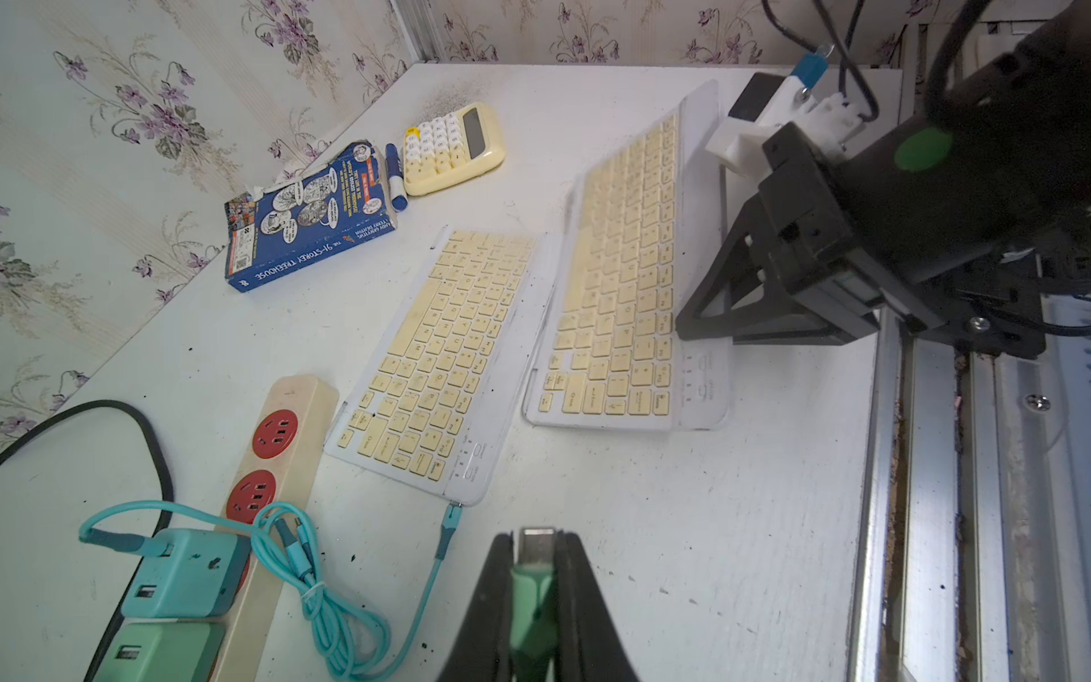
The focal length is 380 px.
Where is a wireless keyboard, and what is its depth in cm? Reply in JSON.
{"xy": [422, 422], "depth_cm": 30.9}
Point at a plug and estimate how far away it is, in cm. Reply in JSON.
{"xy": [187, 581], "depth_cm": 21.3}
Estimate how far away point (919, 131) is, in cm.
14.6
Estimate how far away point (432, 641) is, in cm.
23.3
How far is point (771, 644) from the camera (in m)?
0.202
